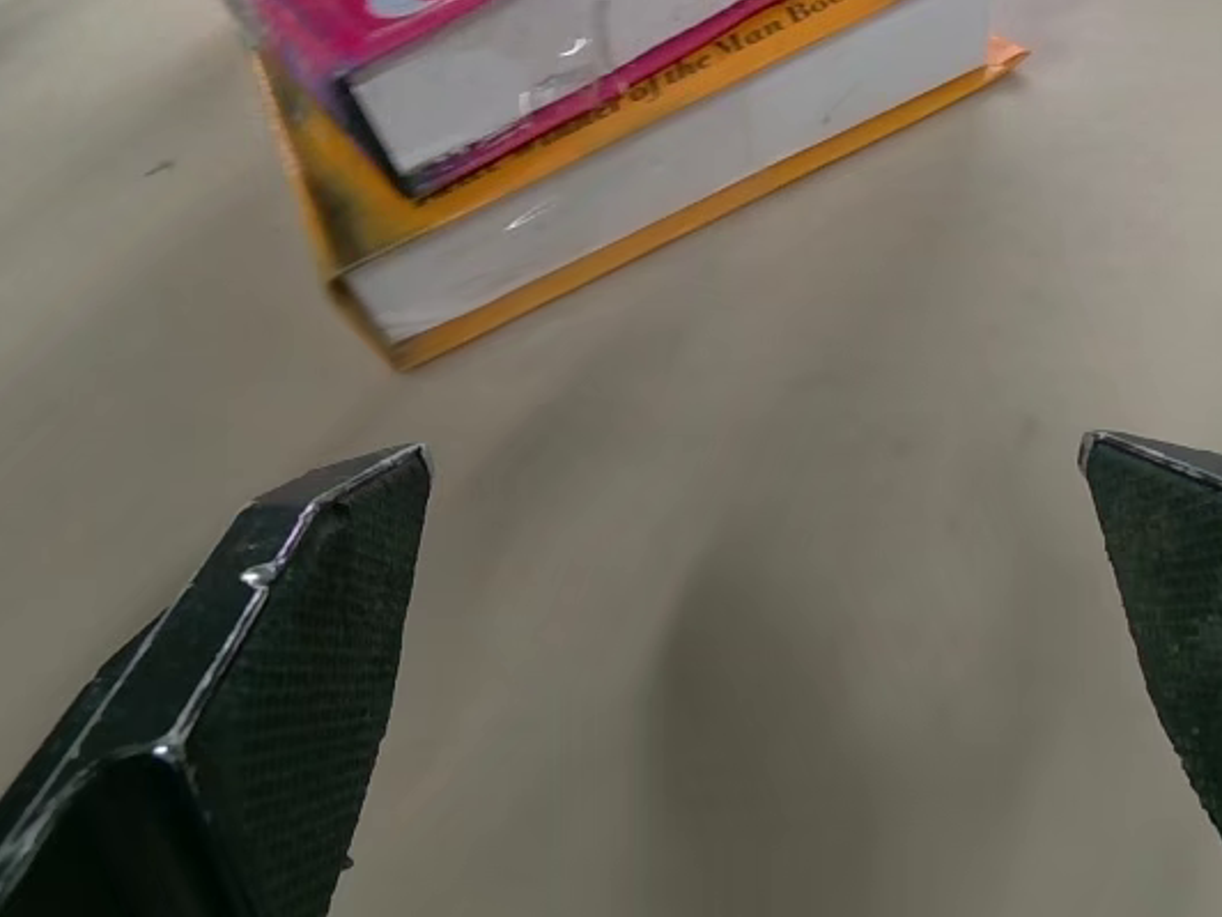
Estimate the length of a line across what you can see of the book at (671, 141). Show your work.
Actual size ≈ 15.1 cm
Edges: (305, 221), (1012, 68)
Size in pixels = sqrt((1012 - 305)^2 + (221 - 68)^2) = 723 px
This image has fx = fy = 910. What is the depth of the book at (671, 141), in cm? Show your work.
Distance from the camera = focal length * actual size / size in pixels = 910 * 15.1 / 723 = 19.0 cm
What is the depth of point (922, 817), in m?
0.101
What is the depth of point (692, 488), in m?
0.146
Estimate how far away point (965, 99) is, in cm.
19.3
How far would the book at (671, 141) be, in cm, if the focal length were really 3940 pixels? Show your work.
Distance from the camera = focal length * actual size / size in pixels = 3940 * 15.1 / 723 = 82.3 cm
